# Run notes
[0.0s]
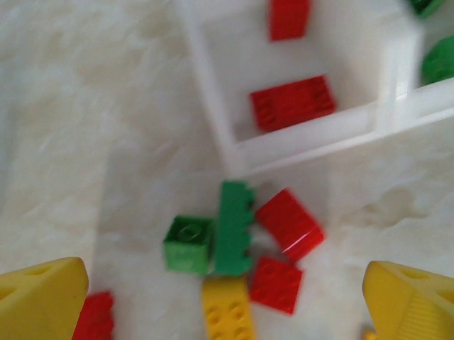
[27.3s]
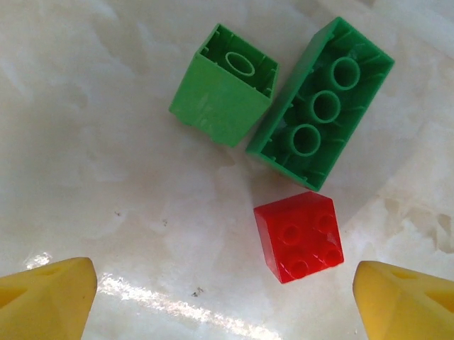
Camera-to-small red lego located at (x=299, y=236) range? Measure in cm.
Around 12 centimeters.
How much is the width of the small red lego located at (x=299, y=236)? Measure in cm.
I'd say 3 centimeters.
